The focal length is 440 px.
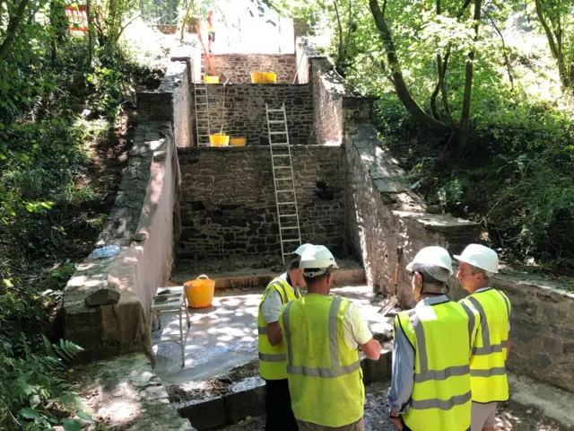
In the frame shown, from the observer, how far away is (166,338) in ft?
17.2

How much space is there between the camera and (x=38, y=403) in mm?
2400

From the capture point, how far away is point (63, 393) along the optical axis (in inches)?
102

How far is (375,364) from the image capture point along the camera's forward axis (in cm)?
460

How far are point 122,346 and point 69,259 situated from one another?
83.0 inches

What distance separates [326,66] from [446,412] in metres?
9.74

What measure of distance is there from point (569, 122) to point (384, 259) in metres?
3.29

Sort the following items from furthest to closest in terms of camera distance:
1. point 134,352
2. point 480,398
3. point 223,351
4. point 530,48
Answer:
point 530,48, point 223,351, point 134,352, point 480,398

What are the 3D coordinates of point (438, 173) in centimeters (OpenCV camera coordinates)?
(245, -68, 708)

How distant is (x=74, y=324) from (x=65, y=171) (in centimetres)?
384

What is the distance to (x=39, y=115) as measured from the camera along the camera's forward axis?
7785mm

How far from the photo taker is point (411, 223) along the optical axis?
226 inches

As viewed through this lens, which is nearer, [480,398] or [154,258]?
[480,398]

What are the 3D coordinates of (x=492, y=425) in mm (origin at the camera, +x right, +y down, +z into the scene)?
(1332, 1356, 2832)

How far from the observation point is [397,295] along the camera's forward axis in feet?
20.2

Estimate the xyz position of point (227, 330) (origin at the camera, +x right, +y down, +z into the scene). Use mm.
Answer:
(-758, 1464, 5559)

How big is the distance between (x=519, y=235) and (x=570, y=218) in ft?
1.90

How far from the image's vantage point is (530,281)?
4.25 meters

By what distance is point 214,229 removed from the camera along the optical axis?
852 centimetres

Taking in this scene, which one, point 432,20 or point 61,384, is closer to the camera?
point 61,384

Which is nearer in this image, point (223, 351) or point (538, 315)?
point (538, 315)

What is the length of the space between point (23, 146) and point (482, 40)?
6.90 m

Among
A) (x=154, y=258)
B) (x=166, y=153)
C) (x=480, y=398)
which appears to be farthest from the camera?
(x=166, y=153)
